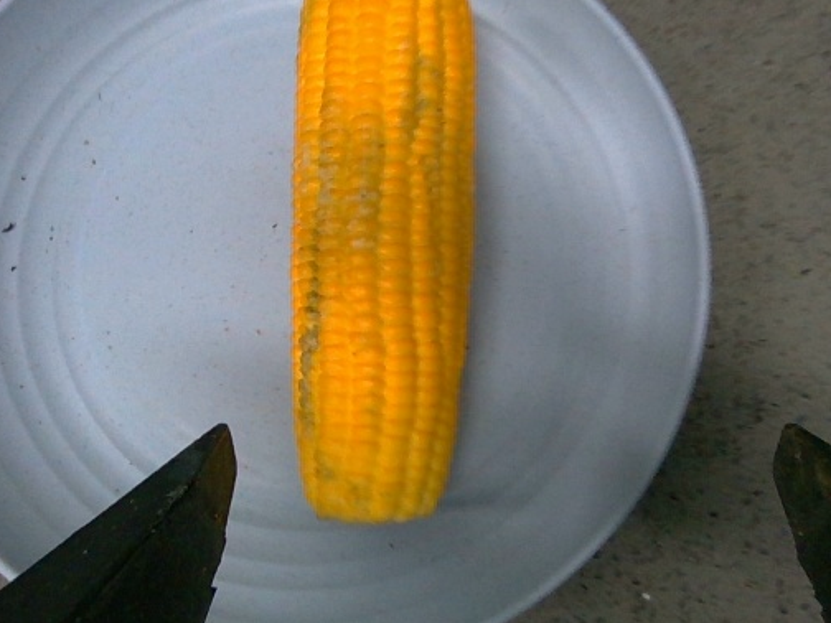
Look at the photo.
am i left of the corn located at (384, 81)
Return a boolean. False
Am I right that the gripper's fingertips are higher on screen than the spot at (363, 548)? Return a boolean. True
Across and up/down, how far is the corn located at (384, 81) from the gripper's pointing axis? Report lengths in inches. Left: 0.8 in, up: 1.4 in
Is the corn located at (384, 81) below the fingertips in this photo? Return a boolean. False
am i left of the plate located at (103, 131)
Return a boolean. False
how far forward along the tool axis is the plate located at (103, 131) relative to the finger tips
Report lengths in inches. 4.8 in
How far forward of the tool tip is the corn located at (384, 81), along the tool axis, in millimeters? 85 mm
